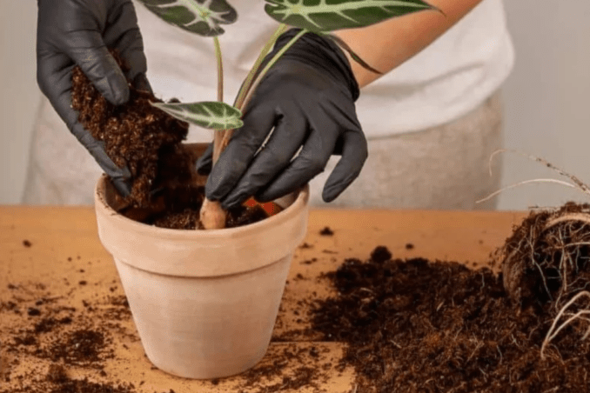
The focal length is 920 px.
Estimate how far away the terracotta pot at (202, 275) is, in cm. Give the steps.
Edge pixels: (97, 231), (306, 231)
True span ≈ 20.9 cm
Apparent span = 306 - 97 = 209 px
Depth = focal length × true span / apparent span = 920 × 20.9 / 209 = 92.0 cm
